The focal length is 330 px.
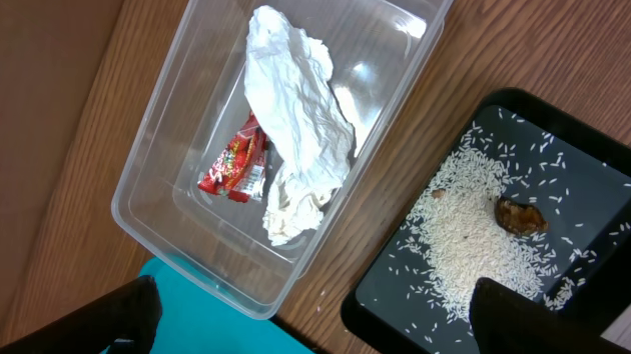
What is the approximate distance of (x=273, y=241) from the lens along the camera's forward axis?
1.173 ft

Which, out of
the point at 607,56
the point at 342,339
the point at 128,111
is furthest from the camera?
the point at 128,111

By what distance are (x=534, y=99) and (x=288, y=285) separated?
10.58 inches

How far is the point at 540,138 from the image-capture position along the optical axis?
0.972 feet

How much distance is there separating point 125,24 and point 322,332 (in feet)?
1.455

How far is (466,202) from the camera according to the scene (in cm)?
31.8

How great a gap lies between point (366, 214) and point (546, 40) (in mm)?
231

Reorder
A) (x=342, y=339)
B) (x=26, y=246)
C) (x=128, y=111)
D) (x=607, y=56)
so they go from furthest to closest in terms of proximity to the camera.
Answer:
(x=26, y=246) → (x=128, y=111) → (x=342, y=339) → (x=607, y=56)

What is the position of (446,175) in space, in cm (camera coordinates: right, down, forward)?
(12.9, -0.1, 32.0)

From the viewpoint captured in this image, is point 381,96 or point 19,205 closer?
point 381,96

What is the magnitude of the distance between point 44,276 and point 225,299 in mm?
382

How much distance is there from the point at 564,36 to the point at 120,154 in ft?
1.651

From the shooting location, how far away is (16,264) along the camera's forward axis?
0.471m

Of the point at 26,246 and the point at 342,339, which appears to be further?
the point at 26,246

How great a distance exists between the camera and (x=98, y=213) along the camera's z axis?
44.0 cm

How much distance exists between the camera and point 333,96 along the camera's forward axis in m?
0.329

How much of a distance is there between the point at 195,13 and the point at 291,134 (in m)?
0.129

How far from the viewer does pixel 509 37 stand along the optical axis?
296 mm

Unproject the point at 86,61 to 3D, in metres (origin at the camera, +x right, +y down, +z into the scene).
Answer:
(-0.283, -0.143, 0.396)

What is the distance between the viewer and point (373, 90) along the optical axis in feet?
1.085

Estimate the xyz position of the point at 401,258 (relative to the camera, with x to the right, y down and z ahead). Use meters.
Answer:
(0.090, 0.085, 0.340)

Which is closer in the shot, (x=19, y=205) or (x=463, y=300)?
(x=463, y=300)

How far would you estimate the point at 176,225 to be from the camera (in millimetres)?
386
